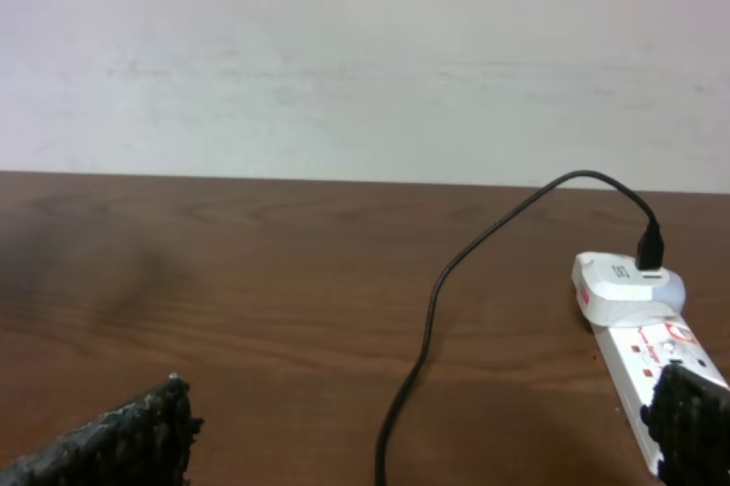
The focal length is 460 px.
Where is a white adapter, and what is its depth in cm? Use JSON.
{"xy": [632, 297], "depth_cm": 31.6}
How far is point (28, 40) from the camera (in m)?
0.562
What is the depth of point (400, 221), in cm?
51.6
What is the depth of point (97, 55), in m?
0.562
